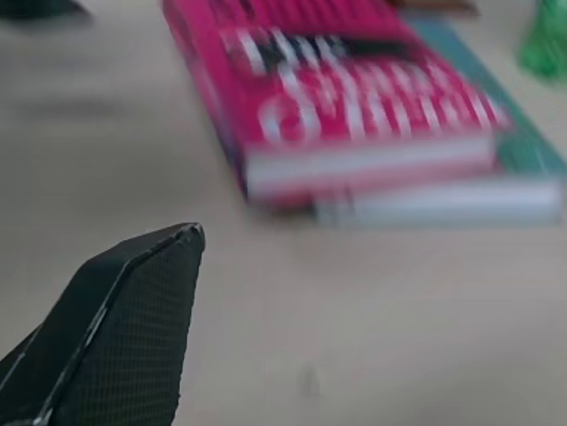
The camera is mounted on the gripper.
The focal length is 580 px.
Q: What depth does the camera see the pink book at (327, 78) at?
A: ~32.9 centimeters
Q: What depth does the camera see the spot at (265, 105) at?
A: ~30.3 centimeters
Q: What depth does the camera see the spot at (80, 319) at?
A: ~6.9 centimeters
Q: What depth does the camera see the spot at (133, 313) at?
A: ~7.6 centimeters
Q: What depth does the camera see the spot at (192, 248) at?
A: ~10.0 centimeters
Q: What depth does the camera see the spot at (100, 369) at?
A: ~6.8 centimeters
